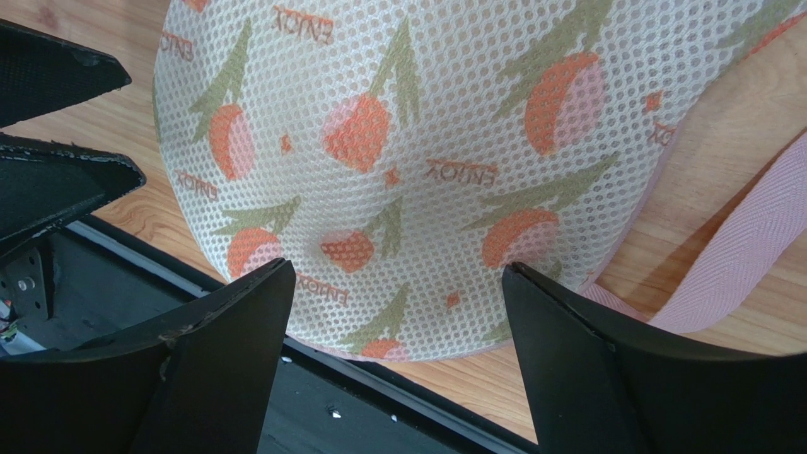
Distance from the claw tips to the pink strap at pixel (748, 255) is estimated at 122 millimetres.
